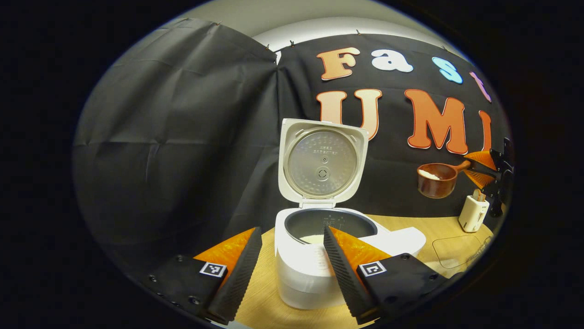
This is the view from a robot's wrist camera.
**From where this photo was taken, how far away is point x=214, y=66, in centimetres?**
Roughly 54.7 centimetres.

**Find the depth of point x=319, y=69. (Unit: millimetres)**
783 millimetres or so.

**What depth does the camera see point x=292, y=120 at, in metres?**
Estimated at 0.347 metres.

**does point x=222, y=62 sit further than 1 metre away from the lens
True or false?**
false

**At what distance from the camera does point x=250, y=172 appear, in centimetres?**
It's 77.3 centimetres away.

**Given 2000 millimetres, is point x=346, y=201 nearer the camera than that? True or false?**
true

